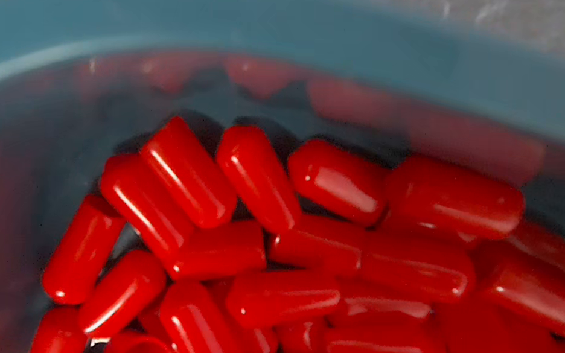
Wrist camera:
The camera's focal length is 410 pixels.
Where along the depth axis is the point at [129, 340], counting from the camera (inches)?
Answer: 3.6 inches
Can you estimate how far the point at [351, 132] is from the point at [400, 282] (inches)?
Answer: 1.3 inches
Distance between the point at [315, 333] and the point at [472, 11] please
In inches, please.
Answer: 3.0 inches
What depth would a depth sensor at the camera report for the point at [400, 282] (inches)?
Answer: 3.6 inches
